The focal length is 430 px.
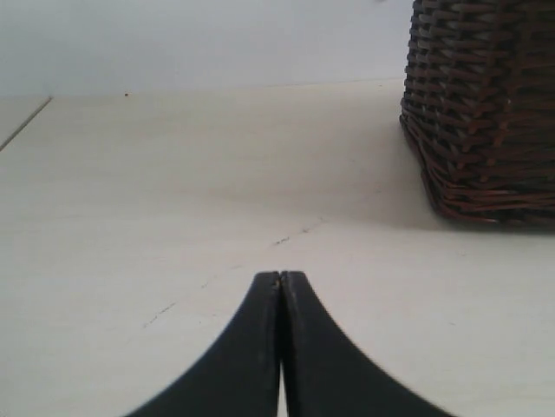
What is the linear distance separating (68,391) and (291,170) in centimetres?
28.6

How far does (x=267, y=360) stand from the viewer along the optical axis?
0.245 ft

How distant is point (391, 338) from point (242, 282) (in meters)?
0.118

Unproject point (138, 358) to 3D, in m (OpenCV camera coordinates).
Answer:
(-0.092, 0.113, 0.287)

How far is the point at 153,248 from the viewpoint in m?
0.376

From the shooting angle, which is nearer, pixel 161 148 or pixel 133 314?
pixel 133 314

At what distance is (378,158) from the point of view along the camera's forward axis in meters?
0.479

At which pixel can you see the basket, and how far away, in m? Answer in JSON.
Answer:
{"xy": [486, 114], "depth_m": 0.336}

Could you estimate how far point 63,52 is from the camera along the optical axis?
2.081 ft

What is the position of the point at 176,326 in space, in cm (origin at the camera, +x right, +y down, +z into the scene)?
(-7.1, 9.8, 30.7)

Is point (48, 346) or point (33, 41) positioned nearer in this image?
point (48, 346)

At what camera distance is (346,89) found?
64.2 cm

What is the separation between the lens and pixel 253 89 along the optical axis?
2.173 feet

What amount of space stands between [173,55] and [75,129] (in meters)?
0.178

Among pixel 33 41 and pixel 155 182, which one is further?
pixel 33 41

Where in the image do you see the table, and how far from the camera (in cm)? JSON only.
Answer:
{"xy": [174, 200], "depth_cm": 43.3}

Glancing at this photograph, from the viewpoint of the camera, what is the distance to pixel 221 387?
6.6 cm

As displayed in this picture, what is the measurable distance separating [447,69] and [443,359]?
24.0cm

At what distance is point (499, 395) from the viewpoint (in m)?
0.254
